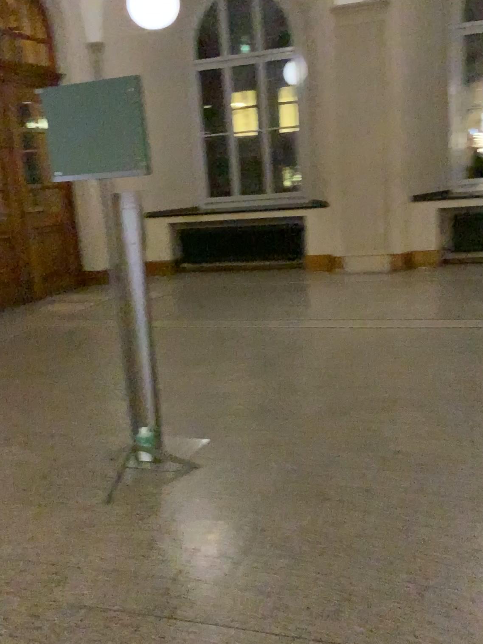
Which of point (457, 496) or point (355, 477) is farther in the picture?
point (355, 477)

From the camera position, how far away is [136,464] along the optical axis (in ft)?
11.0

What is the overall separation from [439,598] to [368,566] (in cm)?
27

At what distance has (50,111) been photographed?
9.74ft

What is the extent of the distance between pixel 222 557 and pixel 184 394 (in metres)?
1.98

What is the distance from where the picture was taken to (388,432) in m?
3.55

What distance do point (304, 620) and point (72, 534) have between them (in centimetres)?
107

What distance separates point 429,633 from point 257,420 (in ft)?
6.40

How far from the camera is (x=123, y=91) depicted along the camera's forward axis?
2.88 meters

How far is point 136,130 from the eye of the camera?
2.88m

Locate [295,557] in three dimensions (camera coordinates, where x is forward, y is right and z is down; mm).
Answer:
(2477, 197, 856)

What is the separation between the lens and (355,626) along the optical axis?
2.08 m

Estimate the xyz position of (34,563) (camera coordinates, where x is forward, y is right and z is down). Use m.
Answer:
(2.56, -0.78, 0.91)

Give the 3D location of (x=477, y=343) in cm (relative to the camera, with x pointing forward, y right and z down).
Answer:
(496, 173, 16)

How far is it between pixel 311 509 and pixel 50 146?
1.95m

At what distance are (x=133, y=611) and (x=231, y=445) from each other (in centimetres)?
138

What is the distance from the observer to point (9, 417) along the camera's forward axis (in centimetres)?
424

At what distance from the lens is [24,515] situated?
2.94 m

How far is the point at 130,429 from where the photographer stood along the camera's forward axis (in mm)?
3454
